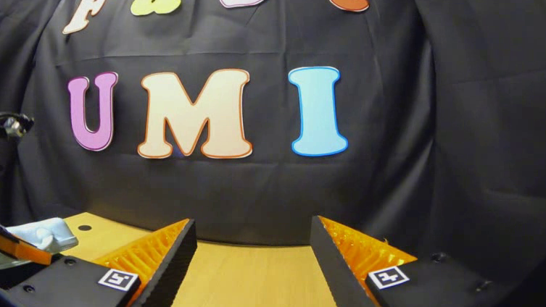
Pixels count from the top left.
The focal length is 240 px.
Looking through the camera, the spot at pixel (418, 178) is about 783 mm away.
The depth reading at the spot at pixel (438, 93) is 720 mm.
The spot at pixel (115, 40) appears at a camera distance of 668 mm.
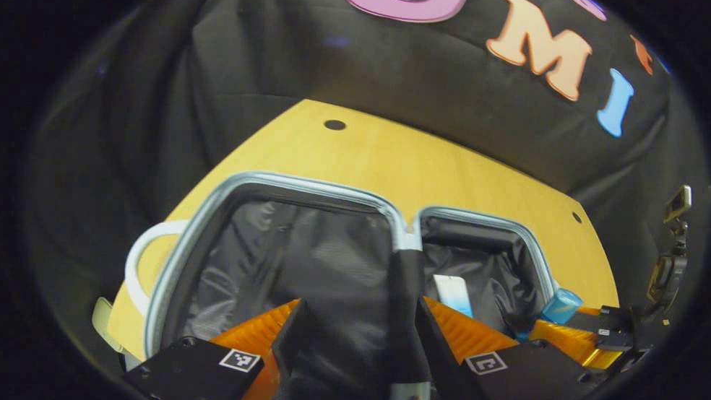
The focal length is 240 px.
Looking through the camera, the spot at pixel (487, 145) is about 575 mm away.
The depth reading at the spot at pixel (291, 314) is 113 mm.
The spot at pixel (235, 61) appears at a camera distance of 473 mm.
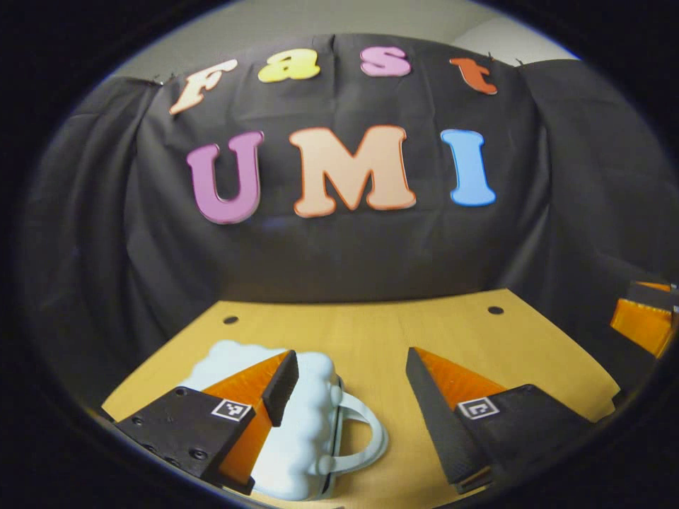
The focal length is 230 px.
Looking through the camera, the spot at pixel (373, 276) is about 682 mm away.
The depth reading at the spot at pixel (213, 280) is 719 mm.
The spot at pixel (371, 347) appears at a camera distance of 477 mm.
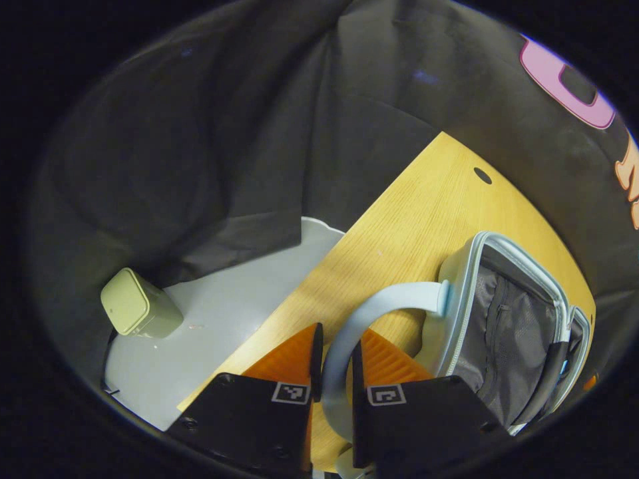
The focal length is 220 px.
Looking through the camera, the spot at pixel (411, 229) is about 210 mm away.
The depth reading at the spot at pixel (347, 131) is 542 mm.
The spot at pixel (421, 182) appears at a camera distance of 261 mm.
